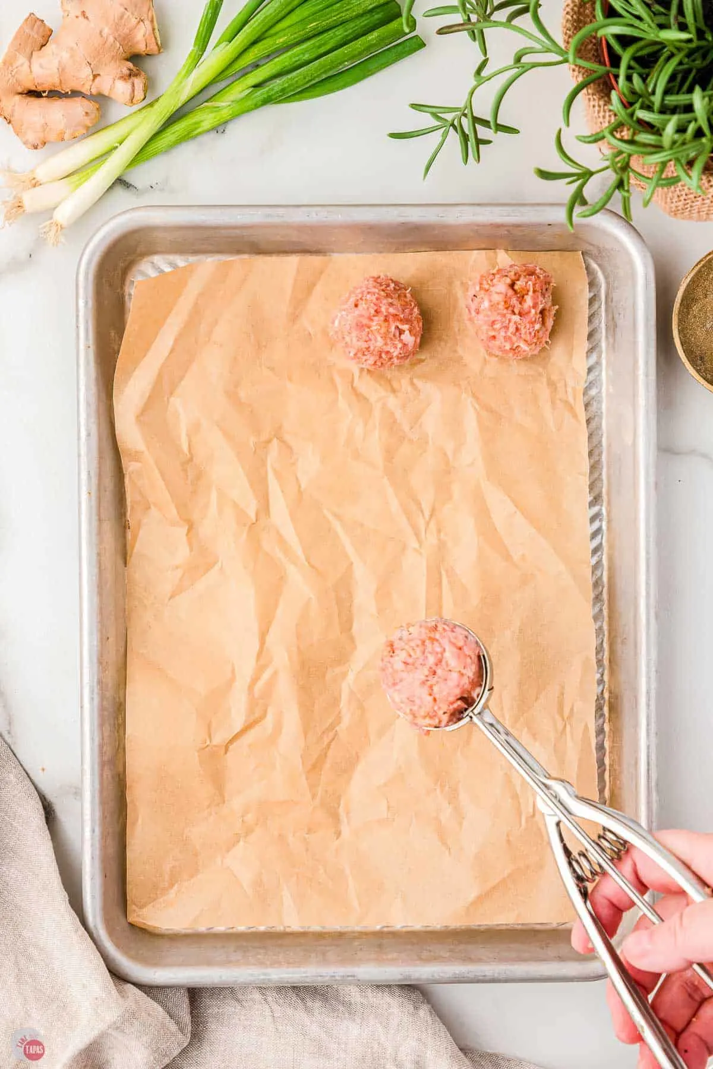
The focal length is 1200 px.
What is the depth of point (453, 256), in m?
0.515
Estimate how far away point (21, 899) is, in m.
0.522
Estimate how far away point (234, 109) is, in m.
0.516
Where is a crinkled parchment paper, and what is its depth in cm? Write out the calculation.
Pixel: (323, 589)
Endpoints: (339, 926), (350, 258)
Size in pixels = sqrt((350 - 339)**2 + (926 - 258)**2) = 668 px
Real size ~ 28.6 cm
Depth = focal length * real size / size in pixels = 1200 * 28.6 / 668 = 51.4 cm
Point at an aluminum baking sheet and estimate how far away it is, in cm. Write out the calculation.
Pixel: (611, 574)
Endpoints: (291, 980), (441, 205)
Size in pixels = sqrt((441 - 291)**2 + (980 - 205)**2) = 789 px
Real size ~ 33.7 cm
Depth = focal length * real size / size in pixels = 1200 * 33.7 / 789 = 51.3 cm
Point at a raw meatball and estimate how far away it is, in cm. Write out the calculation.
Pixel: (432, 673)
Endpoints: (428, 729), (435, 619)
Size in pixels = sqrt((435 - 428)**2 + (729 - 619)**2) = 110 px
Real size ~ 4.2 cm
Depth = focal length * real size / size in pixels = 1200 * 4.2 / 110 = 45.8 cm
